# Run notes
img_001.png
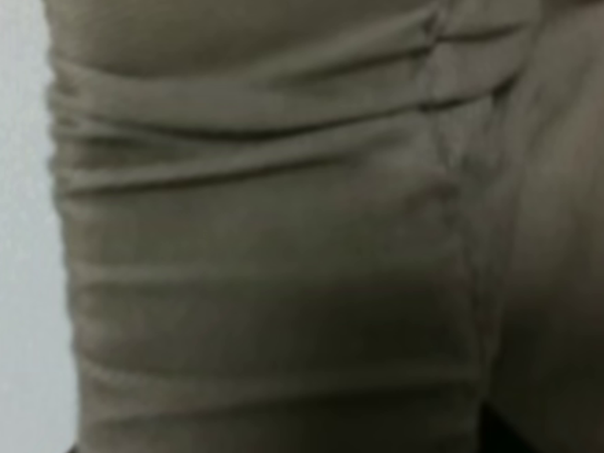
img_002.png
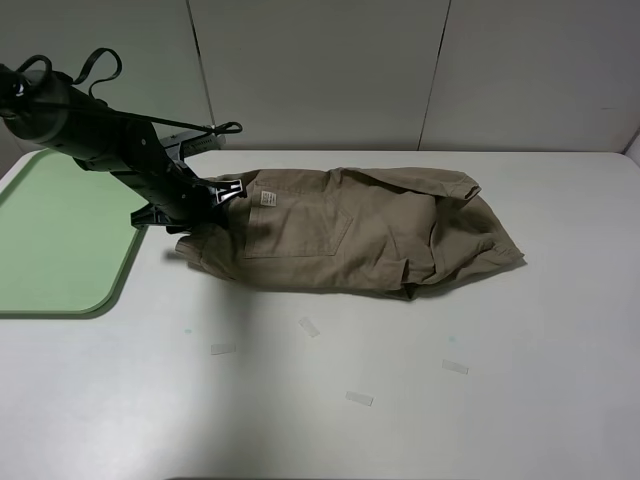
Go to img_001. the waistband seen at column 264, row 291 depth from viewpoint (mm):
92
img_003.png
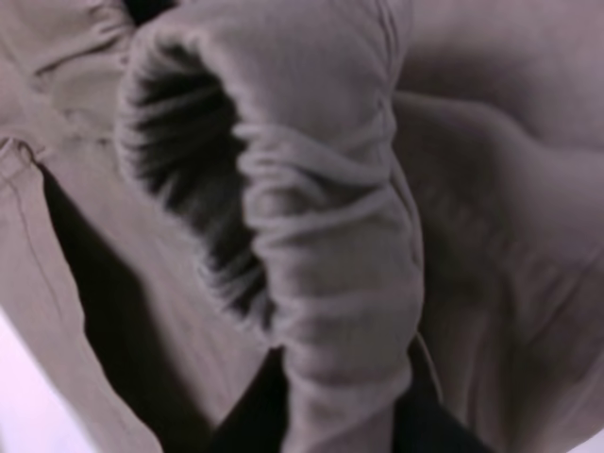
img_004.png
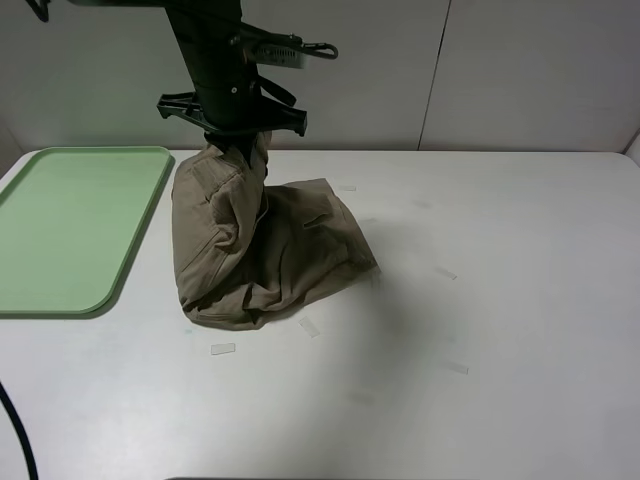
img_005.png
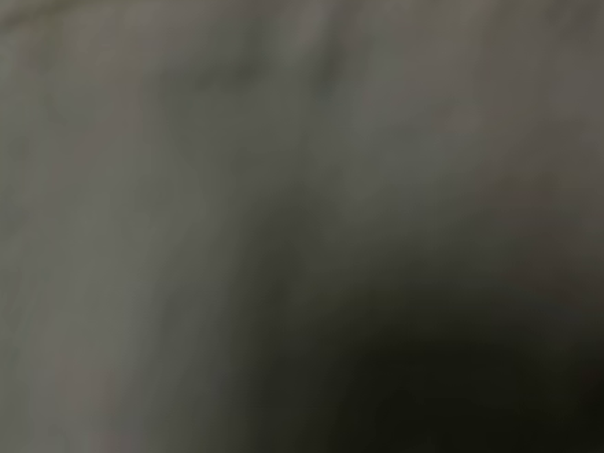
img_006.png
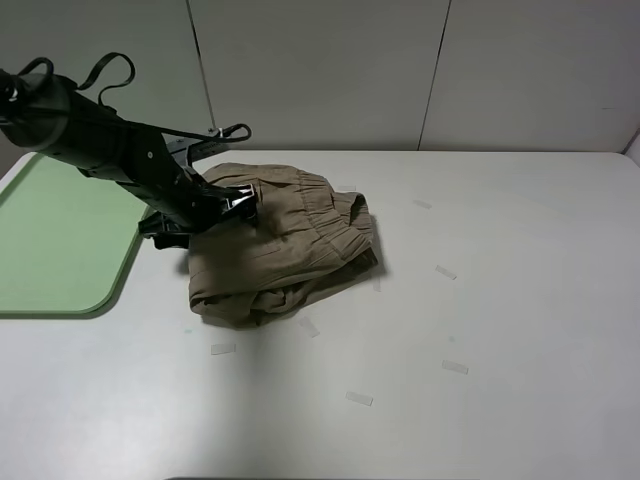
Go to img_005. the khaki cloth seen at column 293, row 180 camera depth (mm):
134
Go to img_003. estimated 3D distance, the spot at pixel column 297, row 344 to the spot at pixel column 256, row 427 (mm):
13
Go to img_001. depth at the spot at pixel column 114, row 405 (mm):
86
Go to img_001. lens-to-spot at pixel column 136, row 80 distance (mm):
86
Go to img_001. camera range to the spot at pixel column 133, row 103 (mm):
86
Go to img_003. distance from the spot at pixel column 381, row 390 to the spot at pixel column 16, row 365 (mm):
239
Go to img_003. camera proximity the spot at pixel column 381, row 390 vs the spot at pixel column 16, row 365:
spot at pixel column 381, row 390
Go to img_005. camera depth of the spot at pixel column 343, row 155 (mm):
135
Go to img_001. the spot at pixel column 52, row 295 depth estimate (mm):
118
